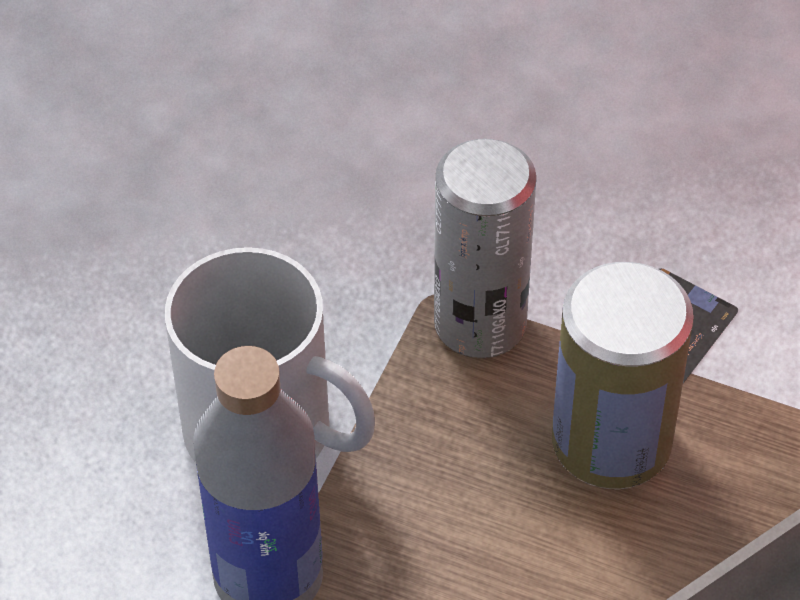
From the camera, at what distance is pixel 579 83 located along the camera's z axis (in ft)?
4.45

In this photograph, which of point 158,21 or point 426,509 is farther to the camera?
point 158,21

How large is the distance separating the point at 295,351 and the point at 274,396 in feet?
0.33

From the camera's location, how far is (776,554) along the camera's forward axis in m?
1.10

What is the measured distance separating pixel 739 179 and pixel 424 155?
7.52 inches

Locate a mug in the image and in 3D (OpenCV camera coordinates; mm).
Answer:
(264, 318), at (-74, 10, 1184)

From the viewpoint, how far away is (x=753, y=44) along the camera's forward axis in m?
1.38

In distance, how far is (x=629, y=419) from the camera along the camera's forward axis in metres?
1.11

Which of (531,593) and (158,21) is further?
(158,21)

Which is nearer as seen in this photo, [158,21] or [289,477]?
[289,477]

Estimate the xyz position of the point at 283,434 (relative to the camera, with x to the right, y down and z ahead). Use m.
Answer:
(-0.055, 0.063, 1.018)

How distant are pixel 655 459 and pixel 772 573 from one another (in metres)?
0.09

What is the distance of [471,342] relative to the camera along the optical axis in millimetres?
1210

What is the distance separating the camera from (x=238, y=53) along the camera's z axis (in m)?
1.37

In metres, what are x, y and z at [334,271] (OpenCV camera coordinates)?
(-0.038, -0.017, 1.265)

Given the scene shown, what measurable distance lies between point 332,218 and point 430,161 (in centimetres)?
7.4

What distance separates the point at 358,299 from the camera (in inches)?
49.31

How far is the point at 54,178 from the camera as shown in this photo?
1.31 meters
